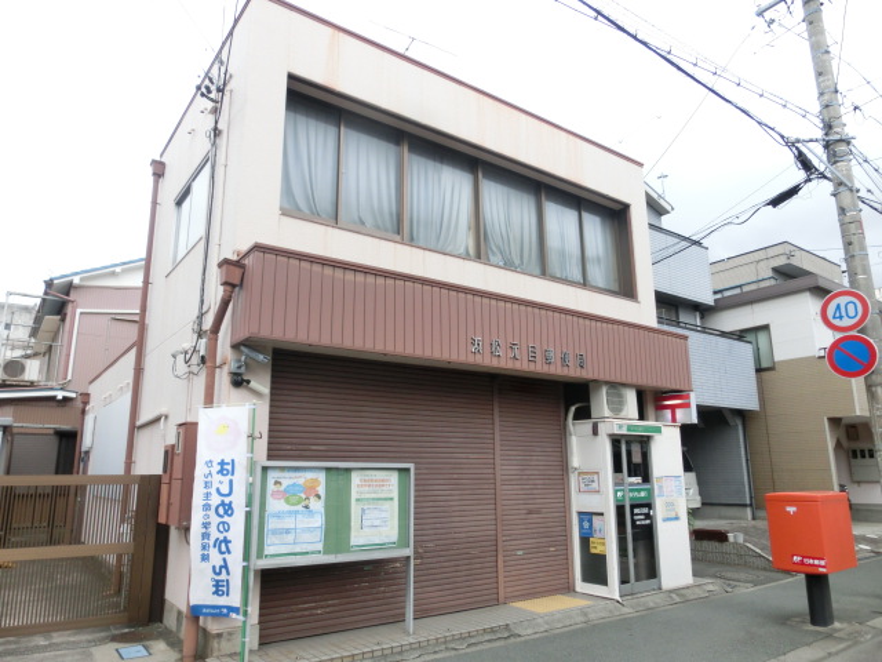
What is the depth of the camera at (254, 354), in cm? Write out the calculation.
Endpoints: (238, 347), (270, 361)
Physical size ≈ 33.0 cm
Size in pixels = √((270 - 238)² + (361 - 347)²) = 35 px
Focal length ≈ 610 px
Distance from the camera = focal length · physical size / size in pixels = 610 · 33.0 / 35 = 575.1 cm
